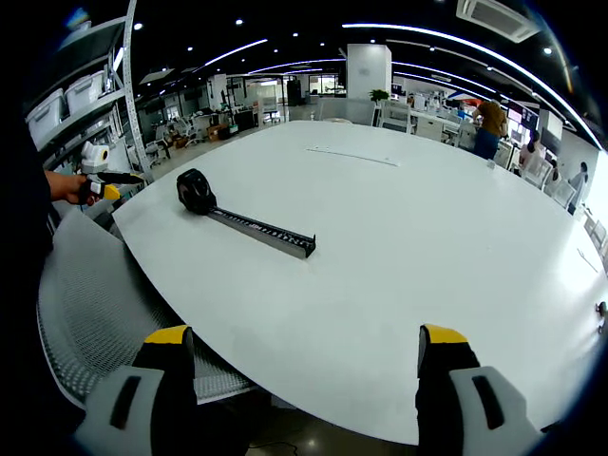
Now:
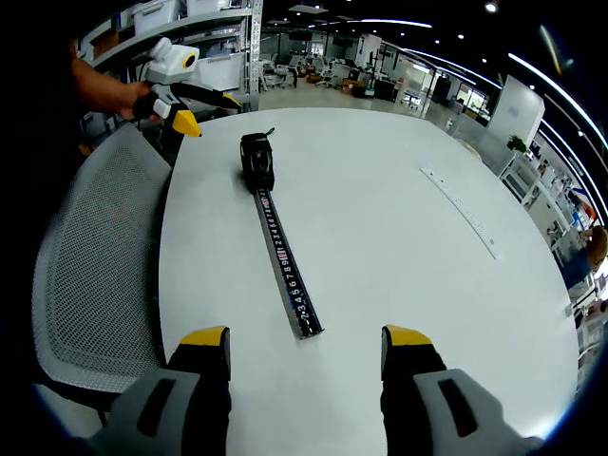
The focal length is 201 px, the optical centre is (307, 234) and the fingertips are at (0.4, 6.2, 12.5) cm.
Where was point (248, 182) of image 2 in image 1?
[196, 210]
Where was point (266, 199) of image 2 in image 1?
[218, 211]
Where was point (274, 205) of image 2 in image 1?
[226, 211]
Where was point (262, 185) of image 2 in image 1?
[209, 204]
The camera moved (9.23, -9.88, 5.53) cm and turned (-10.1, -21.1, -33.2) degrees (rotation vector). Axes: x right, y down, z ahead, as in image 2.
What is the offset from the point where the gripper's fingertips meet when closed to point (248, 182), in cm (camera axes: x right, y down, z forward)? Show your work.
Match in image 1: (196, 210)
Lens distortion: too large to triangulate
Depth ≈ 31.4 cm
Right of the camera ≈ -9.8 cm
Down from the camera ≈ -8.6 cm
From the fingertips = (right, down, depth) − fingertips = (-9.8, -8.6, 31.4) − (0.4, 6.2, 12.5) = (-10.2, -14.8, 18.9) cm
Would the fingertips close on that exact spot? no
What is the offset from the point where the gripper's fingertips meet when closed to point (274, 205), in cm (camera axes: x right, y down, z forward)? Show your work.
Match in image 1: (226, 211)
Lens distortion: small
Corrected for the turn = (226, 211) rotated by (10.1, 21.1, 33.2) degrees = (333, 158)
Parallax in x = 333 − 274 = 59 px
Pixels from centre = 333 − 307 = 26 px
Depth = (focal length × move right − pixels from centre × move ahead) / parallax = (201 × 9.23 − 26 × 5.53) / 59 = (1855.23 − 143.78) / 59 = 1711.45 / 59 = 29.0 cm
Right of the camera ≈ -5.0 cm
Down from the camera ≈ -4.3 cm
From the fingertips = (right, down, depth) − fingertips = (-5.0, -4.3, 29.0) − (0.4, 6.2, 12.5) = (-5.4, -10.5, 16.5) cm
Would the fingertips close on that exact spot? no
